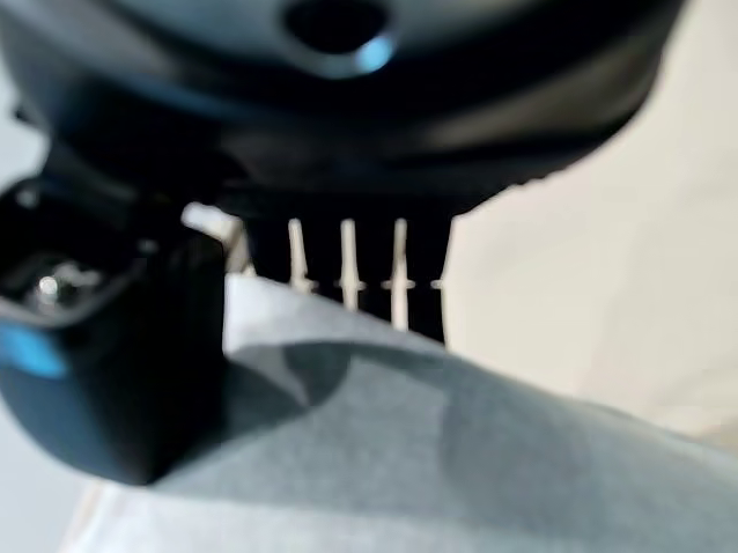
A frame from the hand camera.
Along the camera's viewing axis, pixel column 643, row 537 is 85 millimeters out.
Seen from the camera, pixel column 506, row 390 lies at a depth of 109 millimeters.
Looking at pixel column 87, row 343 and pixel column 582, row 526, the camera sits closer to pixel column 87, row 343.
Measured in 3D, the distance from pixel column 580, row 449 to pixel column 87, row 343 is 118 millimeters.
Along the camera's viewing axis, pixel column 563, row 166 is 74 millimeters out.
From pixel column 249, row 374 to pixel column 563, row 166 it is 87 millimeters.
